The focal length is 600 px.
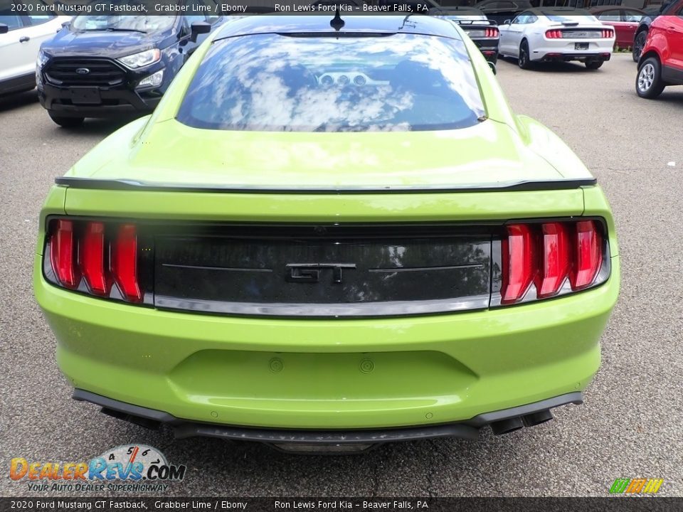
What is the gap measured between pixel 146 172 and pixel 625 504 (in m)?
2.11

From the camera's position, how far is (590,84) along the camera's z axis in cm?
1253

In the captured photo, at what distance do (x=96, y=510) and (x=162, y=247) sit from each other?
1.08 m

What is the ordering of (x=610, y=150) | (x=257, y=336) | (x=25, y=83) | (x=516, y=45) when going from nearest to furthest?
(x=257, y=336), (x=610, y=150), (x=25, y=83), (x=516, y=45)

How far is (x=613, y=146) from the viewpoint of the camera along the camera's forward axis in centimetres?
773

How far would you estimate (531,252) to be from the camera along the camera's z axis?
6.21 ft

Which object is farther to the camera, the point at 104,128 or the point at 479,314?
the point at 104,128

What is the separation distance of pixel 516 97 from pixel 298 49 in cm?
894

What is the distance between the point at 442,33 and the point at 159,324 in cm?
219

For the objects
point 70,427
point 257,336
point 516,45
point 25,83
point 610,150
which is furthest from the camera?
point 516,45

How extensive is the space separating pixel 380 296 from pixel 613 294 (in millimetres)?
813

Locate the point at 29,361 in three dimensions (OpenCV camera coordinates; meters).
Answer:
(-1.62, 0.55, 3.10)

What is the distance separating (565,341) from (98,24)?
330 inches

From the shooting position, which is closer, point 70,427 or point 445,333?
point 445,333

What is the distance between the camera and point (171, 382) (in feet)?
6.16

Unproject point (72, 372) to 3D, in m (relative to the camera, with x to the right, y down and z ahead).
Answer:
(-0.92, 0.40, 2.04)

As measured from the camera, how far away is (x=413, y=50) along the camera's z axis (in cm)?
289

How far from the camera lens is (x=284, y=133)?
7.50 feet

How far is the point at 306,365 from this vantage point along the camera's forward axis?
71.7 inches

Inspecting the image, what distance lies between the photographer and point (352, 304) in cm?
182

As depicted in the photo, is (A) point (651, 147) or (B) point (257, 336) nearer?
(B) point (257, 336)

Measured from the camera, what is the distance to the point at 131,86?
7.44 metres

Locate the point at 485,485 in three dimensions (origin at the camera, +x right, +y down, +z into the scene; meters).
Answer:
(0.56, 0.89, 2.30)
